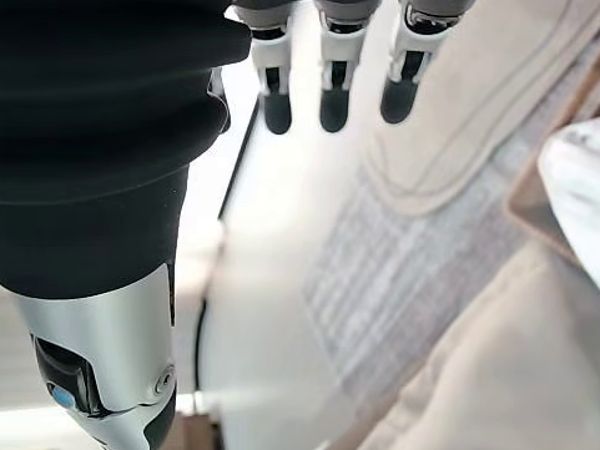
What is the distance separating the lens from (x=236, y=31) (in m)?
0.075

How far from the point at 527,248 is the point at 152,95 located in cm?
54.9

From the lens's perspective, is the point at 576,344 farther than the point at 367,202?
No

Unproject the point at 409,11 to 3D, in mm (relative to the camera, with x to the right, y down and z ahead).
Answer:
(34, -67, 127)

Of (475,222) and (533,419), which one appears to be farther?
(475,222)

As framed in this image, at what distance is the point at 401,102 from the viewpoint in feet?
0.605

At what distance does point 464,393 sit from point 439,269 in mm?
516

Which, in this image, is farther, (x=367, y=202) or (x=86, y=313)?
(x=367, y=202)

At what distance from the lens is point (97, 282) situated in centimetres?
6.0

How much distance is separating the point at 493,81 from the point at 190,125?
935 millimetres

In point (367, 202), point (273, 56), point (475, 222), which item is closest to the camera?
point (273, 56)

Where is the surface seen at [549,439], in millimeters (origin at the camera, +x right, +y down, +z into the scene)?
(217, 187, 357)

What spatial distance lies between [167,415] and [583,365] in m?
0.429

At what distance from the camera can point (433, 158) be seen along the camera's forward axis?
3.165 ft

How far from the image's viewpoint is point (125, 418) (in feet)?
0.284

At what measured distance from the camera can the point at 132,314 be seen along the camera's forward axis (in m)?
0.067

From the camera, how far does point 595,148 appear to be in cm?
39.6

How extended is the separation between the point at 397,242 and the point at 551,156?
0.615m

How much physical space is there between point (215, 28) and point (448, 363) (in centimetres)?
50.5

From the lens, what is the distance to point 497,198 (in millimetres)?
808

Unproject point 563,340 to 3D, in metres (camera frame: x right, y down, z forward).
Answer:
(0.264, 0.117, 0.414)

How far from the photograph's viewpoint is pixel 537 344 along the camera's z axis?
0.418m

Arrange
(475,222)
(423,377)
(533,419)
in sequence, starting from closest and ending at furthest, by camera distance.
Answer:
1. (533,419)
2. (423,377)
3. (475,222)
